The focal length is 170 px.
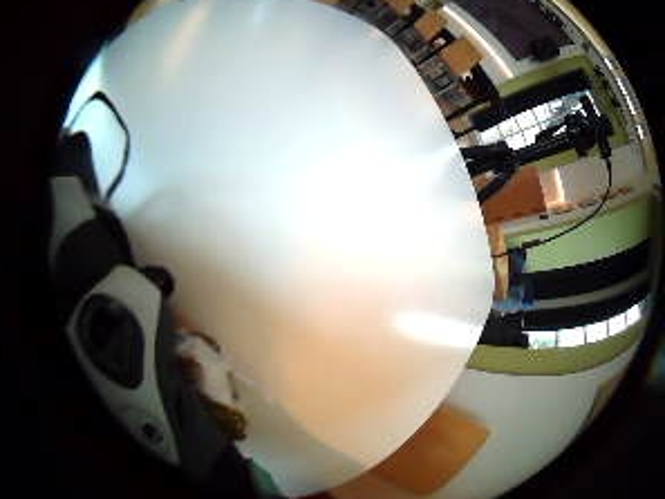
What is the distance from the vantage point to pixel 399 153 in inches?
5.25

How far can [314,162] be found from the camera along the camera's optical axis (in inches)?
3.67

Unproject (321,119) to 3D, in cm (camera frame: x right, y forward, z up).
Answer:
(-1.0, 9.8, 9.0)

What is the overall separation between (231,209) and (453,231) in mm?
211

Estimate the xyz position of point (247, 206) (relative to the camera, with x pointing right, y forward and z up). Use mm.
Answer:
(-41, 75, 20)

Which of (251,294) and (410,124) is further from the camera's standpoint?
(410,124)

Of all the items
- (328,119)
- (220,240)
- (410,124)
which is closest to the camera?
(220,240)

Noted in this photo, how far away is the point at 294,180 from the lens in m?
0.087

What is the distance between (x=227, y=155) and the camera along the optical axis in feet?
0.234

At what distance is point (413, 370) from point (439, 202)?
6.71 inches

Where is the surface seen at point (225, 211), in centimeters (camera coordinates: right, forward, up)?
(-5.0, 7.1, 1.7)

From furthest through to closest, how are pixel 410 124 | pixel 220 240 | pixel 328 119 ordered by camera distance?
pixel 410 124 → pixel 328 119 → pixel 220 240

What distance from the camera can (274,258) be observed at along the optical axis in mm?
80

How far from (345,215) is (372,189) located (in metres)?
0.033

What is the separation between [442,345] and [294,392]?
0.150 m

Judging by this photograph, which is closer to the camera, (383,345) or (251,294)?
(251,294)

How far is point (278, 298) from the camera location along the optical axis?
0.080m

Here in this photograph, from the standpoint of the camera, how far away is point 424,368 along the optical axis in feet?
0.407

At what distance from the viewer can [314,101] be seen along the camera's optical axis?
9.7 cm

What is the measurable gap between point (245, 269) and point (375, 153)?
0.120 meters

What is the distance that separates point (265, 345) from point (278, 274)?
0.124 feet

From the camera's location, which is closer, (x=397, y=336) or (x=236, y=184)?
(x=236, y=184)

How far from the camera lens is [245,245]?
0.074 m
